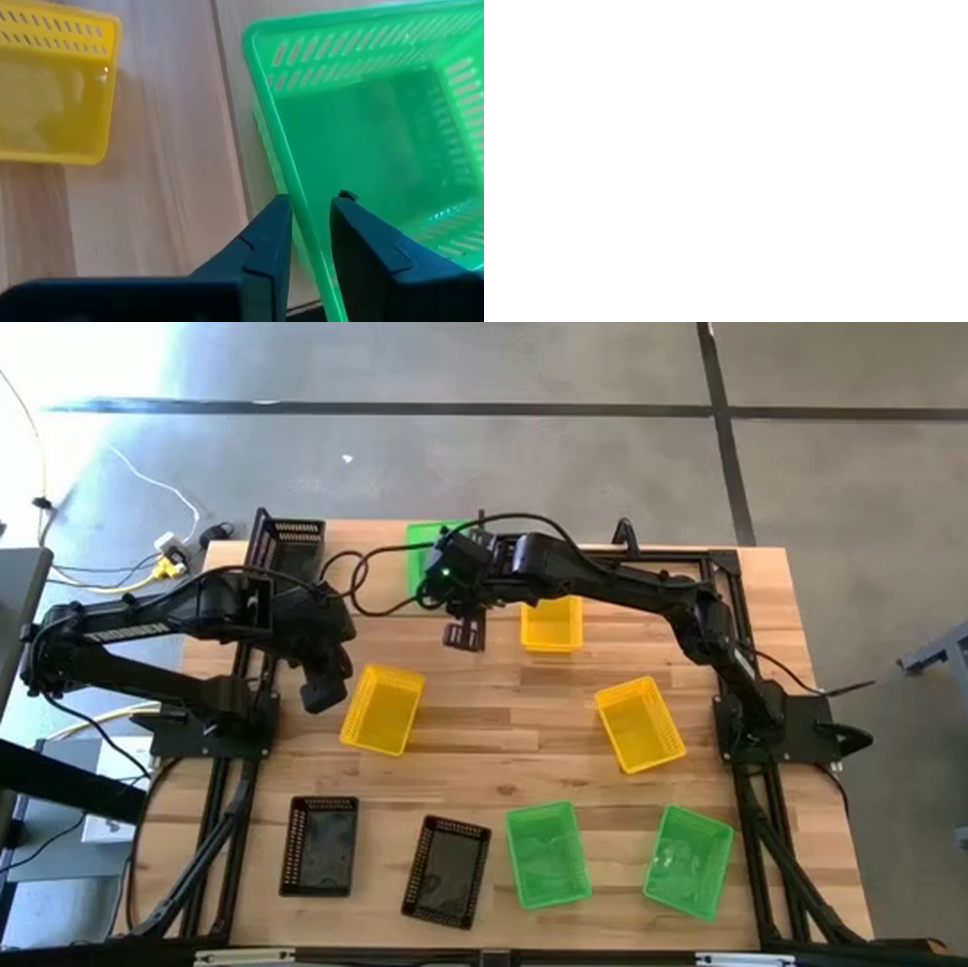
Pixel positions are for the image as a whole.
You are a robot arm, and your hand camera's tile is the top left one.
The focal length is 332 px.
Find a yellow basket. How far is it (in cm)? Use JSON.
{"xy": [27, 80], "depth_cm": 27.1}
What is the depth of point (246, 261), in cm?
6.3
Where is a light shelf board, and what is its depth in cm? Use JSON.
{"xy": [236, 171], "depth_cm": 31.1}
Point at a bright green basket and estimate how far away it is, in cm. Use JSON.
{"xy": [428, 131], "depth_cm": 34.4}
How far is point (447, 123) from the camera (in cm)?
35.0
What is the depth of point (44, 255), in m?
0.25
